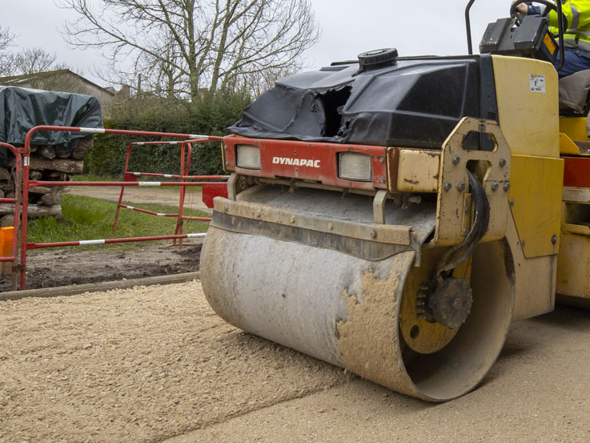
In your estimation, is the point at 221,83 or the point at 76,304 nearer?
the point at 76,304

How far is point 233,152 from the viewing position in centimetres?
427

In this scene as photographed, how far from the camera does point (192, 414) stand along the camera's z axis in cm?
339

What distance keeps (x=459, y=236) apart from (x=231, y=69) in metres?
20.4

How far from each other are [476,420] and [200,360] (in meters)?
1.58

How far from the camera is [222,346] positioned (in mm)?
4322

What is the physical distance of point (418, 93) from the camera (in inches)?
133

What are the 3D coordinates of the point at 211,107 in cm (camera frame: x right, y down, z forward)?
(-245, -337, 2161)

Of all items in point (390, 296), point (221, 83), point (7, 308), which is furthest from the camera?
point (221, 83)

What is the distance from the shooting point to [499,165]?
3.50m

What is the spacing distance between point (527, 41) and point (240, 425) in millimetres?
2598

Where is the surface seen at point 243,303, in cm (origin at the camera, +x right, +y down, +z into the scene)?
(-28, 44, 402)

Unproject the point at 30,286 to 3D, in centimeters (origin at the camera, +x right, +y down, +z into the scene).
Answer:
(-232, 57, 664)

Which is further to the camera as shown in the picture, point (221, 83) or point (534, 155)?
point (221, 83)

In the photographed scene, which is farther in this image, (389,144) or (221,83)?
(221,83)

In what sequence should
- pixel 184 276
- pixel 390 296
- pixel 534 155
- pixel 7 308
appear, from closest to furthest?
pixel 390 296, pixel 534 155, pixel 7 308, pixel 184 276

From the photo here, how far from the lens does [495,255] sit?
3.73 m

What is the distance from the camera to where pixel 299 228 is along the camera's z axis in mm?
3771

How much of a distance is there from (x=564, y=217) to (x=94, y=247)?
6.15 meters

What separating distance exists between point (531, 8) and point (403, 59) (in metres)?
1.23

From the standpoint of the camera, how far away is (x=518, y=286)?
3752 mm

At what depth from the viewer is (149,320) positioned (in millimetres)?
4969

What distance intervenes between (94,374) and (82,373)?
70 mm
